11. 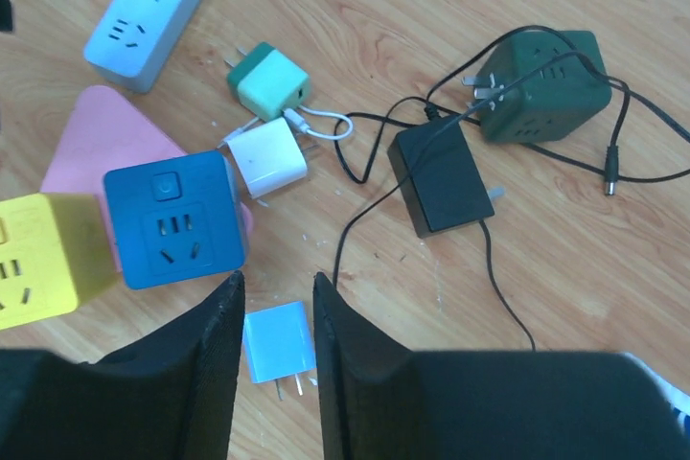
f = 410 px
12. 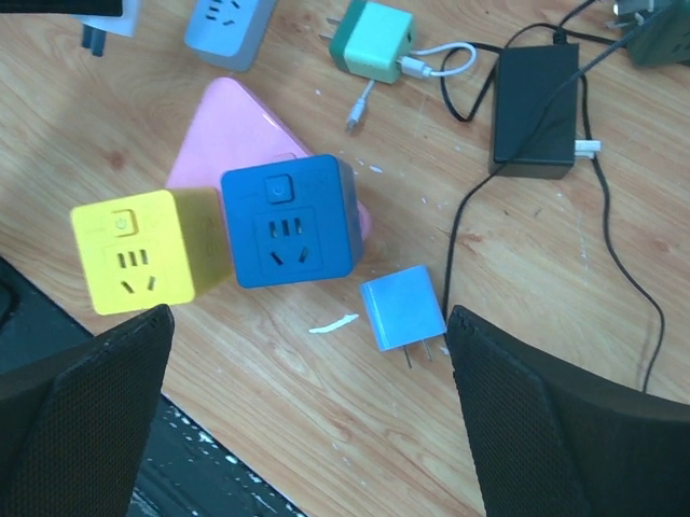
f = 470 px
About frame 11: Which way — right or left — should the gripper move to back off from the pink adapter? right
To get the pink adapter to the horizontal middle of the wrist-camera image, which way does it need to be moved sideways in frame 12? right
